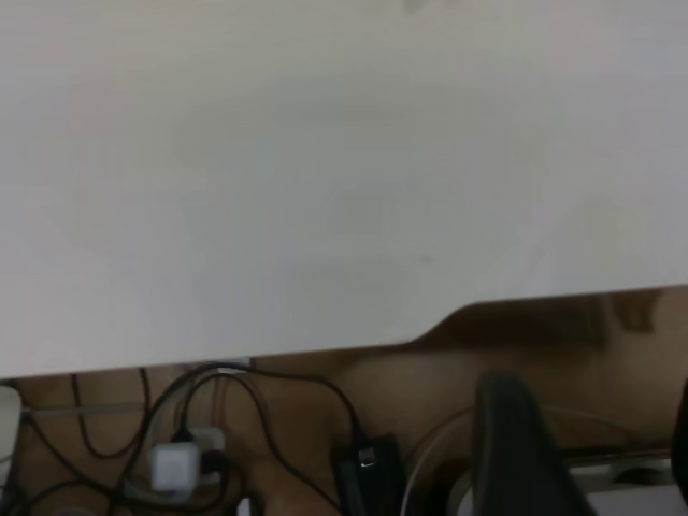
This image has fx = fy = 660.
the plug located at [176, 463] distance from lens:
119.9 centimetres.
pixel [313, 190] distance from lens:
48.5 centimetres.
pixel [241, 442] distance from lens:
123.7 centimetres.
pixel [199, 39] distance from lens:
50.2 centimetres.
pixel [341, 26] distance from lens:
50.1 centimetres.
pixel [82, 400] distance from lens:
126.4 centimetres.
